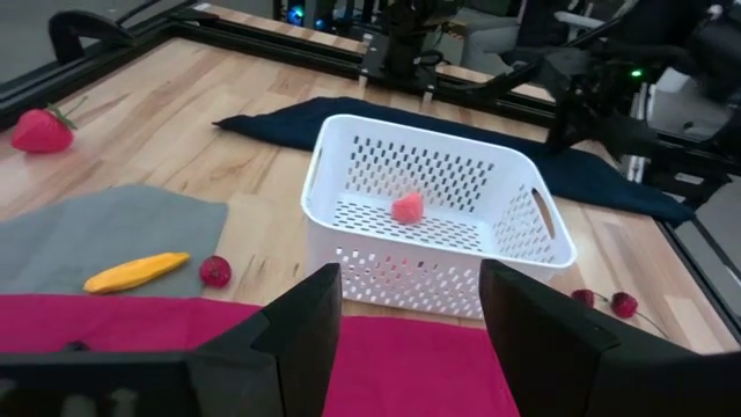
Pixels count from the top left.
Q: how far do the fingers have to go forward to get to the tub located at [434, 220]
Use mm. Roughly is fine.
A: 264 mm
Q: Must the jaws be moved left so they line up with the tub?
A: No
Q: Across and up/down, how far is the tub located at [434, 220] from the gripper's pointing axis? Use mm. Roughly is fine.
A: 51 mm right, 84 mm down
